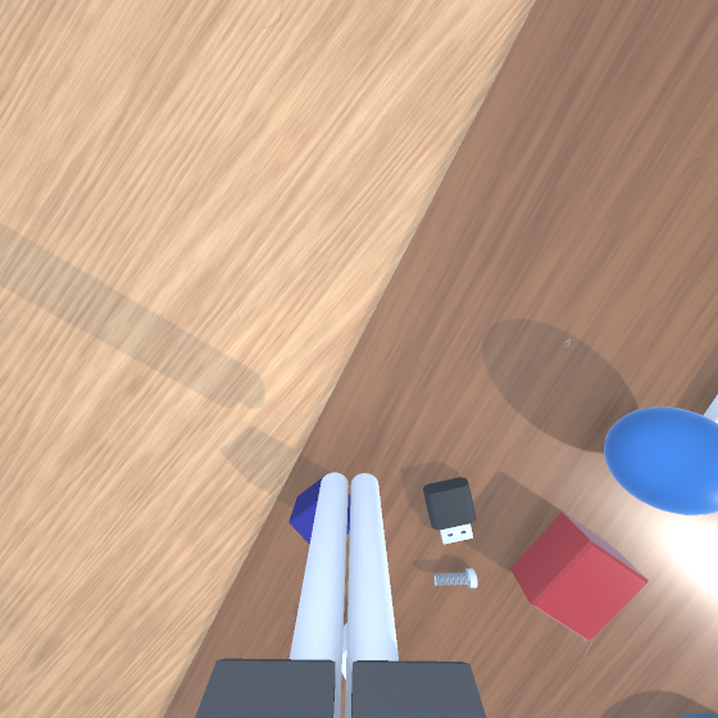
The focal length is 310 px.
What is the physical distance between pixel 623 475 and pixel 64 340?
9.36 inches

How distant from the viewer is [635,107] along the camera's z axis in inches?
4.66

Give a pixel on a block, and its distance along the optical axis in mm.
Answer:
[576, 577], 130 mm

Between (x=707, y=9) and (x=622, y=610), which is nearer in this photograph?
(x=707, y=9)

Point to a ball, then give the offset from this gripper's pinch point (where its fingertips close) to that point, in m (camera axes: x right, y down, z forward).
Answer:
(666, 459), offset (0.110, -0.015, -0.008)

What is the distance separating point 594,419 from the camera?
0.140 meters

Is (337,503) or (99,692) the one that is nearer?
(337,503)

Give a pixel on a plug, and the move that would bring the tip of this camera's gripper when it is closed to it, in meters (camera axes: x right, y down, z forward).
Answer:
(450, 508), offset (0.045, 0.017, 0.023)

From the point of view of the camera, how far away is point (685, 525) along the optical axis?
14.8 cm

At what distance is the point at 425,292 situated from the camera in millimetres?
131

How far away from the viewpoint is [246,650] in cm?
16.2

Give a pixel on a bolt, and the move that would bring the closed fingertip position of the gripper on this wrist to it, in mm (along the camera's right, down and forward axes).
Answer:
(457, 578), offset (50, 55, 31)

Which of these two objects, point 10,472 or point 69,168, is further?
point 10,472

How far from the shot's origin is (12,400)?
14.1cm

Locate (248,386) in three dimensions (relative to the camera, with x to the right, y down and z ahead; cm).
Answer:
(-5.0, 1.2, 13.9)

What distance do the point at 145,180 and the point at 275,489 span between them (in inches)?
5.66

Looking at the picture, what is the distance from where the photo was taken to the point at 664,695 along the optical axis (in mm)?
165

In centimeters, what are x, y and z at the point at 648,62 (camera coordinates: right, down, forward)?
(10.8, -11.1, 11.6)

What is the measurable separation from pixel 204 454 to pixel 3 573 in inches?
4.93

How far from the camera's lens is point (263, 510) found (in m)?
0.150

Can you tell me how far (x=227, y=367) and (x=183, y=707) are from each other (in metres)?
0.191
